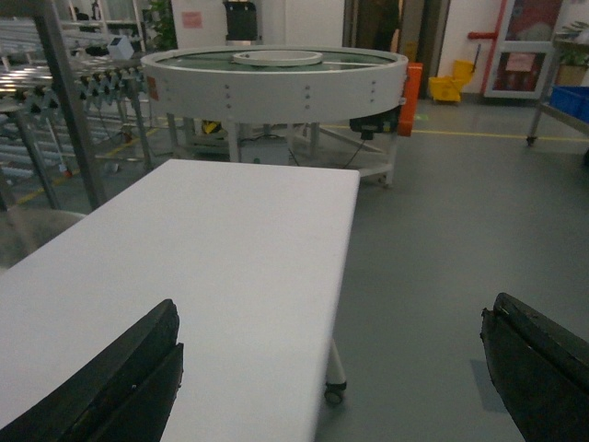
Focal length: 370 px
Q: The spot at (204, 296) vs the steel post @ (66, 102), which is nearer the lens?
A: The spot at (204, 296)
Q: Based on this photo, what's the distance between the steel post @ (66, 102) and the spot at (205, 409)?
A: About 105.0 centimetres
Q: Say how far the spot at (563, 404) is from the spot at (294, 392).
A: About 32.6 centimetres
Q: How far apart are the spot at (51, 223) and the spot at (204, 296) in real space, point to point?
A: About 104.0 centimetres
